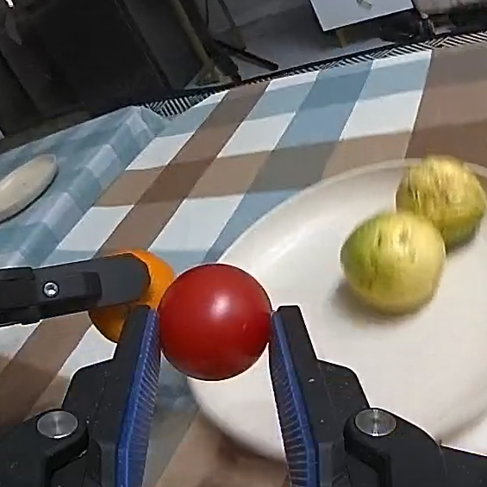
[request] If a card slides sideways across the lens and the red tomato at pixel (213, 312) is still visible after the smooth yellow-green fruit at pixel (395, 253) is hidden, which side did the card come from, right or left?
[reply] right
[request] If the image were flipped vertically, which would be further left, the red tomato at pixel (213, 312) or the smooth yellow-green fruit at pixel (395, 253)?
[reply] the red tomato
